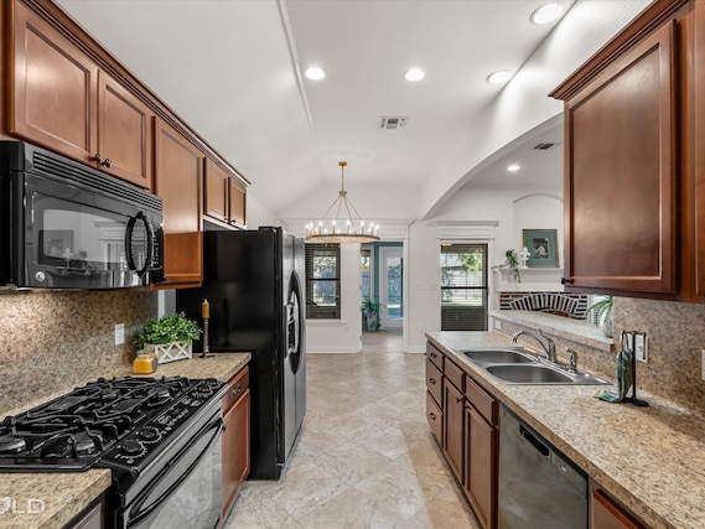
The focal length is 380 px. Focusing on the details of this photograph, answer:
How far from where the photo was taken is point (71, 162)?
1.31m

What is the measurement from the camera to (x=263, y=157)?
13.6 ft

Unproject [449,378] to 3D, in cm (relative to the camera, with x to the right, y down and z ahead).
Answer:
(68, 80, 269)

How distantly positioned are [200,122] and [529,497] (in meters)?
2.96

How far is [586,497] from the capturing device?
3.85ft

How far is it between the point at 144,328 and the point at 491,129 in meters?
3.14

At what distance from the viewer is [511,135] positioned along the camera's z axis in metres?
2.92

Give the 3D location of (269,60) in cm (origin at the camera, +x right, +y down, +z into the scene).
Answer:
(-55, -137, 257)

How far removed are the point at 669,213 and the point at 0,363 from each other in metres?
2.46

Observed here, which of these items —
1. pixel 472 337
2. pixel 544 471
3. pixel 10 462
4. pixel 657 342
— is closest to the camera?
pixel 10 462

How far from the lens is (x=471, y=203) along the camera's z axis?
21.4 feet

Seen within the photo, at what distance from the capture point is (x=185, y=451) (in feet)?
4.83

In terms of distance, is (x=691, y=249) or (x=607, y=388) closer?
(x=691, y=249)

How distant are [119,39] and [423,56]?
1859 millimetres

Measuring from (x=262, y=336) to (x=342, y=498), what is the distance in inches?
46.8

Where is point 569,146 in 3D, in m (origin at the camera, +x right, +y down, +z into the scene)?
(1.04, -0.56, 1.81)

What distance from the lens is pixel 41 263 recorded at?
115cm

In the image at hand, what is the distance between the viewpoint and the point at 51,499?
0.97 metres

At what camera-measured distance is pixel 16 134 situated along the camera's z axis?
3.73 ft

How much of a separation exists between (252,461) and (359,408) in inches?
64.7

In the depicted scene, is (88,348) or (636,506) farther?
(88,348)

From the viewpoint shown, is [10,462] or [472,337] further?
[472,337]

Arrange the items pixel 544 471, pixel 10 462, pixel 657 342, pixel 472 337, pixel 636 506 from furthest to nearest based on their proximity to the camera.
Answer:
pixel 472 337, pixel 657 342, pixel 544 471, pixel 10 462, pixel 636 506
